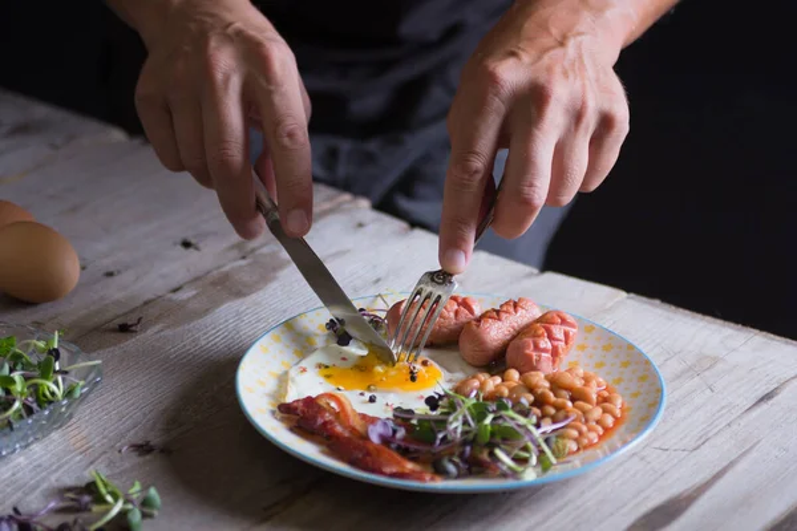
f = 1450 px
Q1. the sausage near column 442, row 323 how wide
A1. 0.028 meters

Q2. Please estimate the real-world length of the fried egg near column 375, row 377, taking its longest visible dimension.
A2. 0.113 meters

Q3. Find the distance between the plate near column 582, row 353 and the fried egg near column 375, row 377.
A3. 0.131 meters

